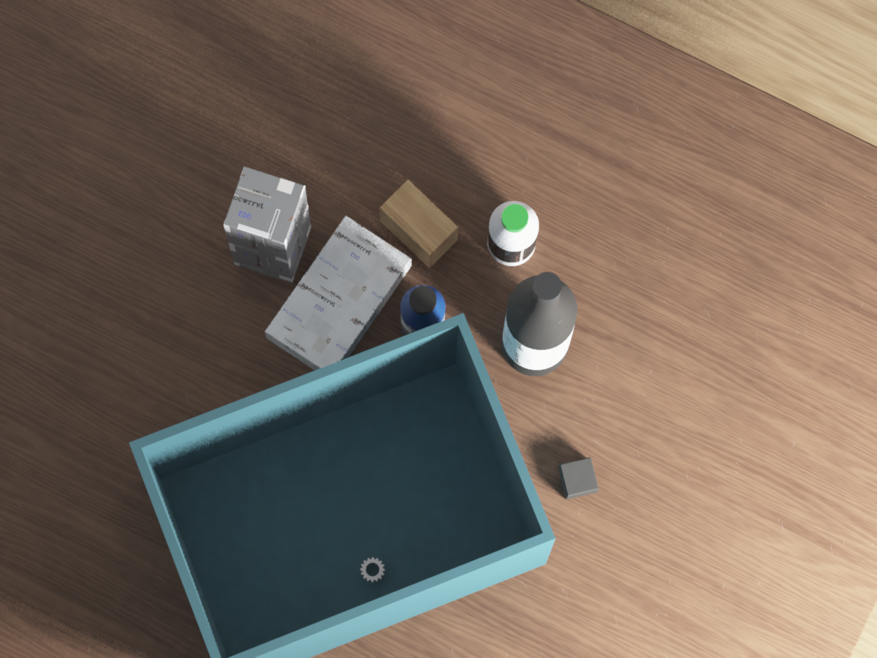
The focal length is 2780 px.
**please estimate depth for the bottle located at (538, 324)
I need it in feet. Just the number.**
9.7

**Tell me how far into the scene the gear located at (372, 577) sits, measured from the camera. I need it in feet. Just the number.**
10.2

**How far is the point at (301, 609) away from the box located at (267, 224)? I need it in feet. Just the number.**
1.4

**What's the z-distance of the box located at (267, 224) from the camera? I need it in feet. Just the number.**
9.9

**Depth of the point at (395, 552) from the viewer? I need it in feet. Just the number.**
10.3

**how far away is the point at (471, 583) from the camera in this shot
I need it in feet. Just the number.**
9.9

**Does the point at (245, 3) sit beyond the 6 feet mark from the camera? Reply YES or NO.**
YES.

